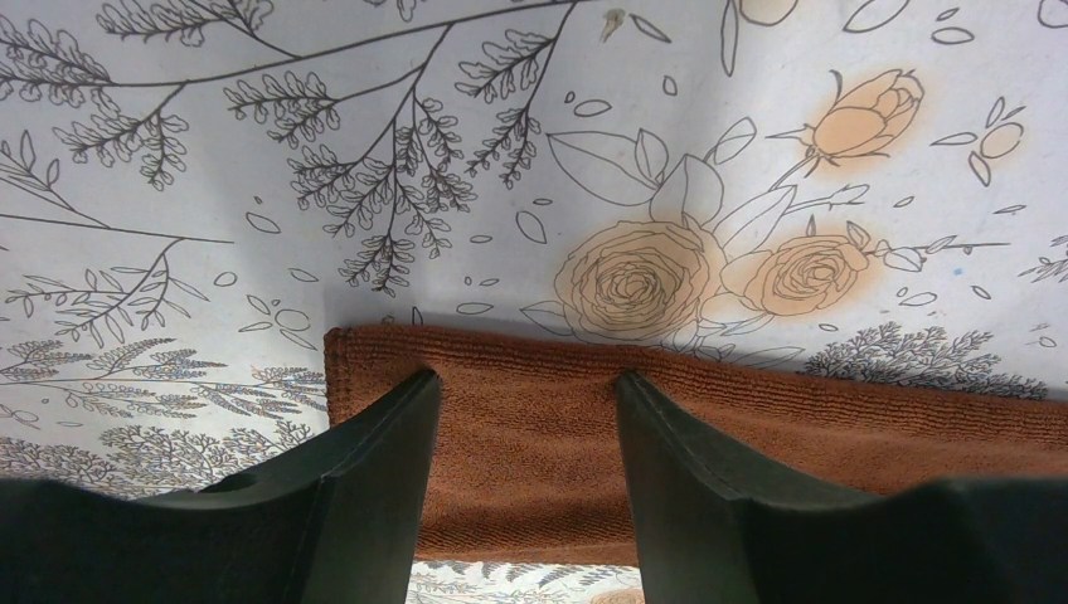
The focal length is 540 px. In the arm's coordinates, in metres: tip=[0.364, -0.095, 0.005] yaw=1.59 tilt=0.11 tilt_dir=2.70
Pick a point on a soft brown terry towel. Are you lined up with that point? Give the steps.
Soft brown terry towel: pixel (528, 487)
Going straight down, the gripper lands at: (527, 378)
Error right in the picture ~ 0.000 m
Error up in the picture ~ -0.059 m
Picture right, in the arm's axes = (cos(yaw), sin(yaw)) = (cos(1.59), sin(1.59)) = (-0.019, 1.000)
Picture up, in the arm's axes = (-sin(yaw), cos(yaw)) = (-1.000, -0.019)
Move = error right * picture right + error up * picture up = 0.000 * (-0.019, 1.000) + (-0.059) * (-1.000, -0.019) = (0.059, 0.001) m
Goal = tip + move = (0.364, -0.095) + (0.059, 0.001) = (0.423, -0.094) m
Length of the move = sqrt(0.059**2 + 0.001**2) = 0.059 m
Lined up (within 0.02 m)? 0.059 >= 0.02, so no
